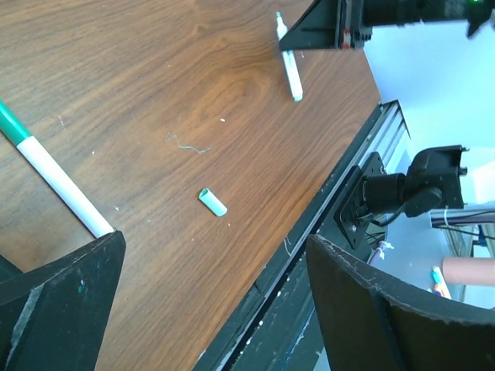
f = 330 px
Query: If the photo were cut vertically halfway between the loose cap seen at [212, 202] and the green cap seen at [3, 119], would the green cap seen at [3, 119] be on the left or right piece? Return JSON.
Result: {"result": "left"}
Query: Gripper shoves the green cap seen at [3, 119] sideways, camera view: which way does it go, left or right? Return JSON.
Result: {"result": "left"}
